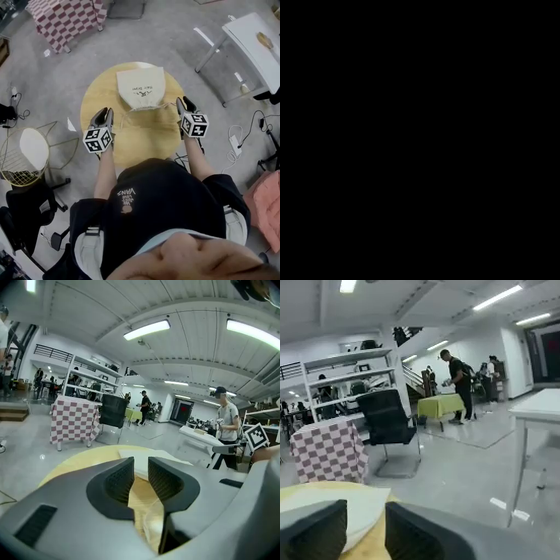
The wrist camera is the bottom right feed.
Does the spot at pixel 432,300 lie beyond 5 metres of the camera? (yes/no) no
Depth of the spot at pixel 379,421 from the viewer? 163.2 centimetres
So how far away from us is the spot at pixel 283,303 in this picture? 156.8 centimetres
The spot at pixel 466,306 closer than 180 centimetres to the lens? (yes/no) no
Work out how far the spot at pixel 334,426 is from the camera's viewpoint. 128.1 centimetres
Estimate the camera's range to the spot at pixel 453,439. 273.9 centimetres
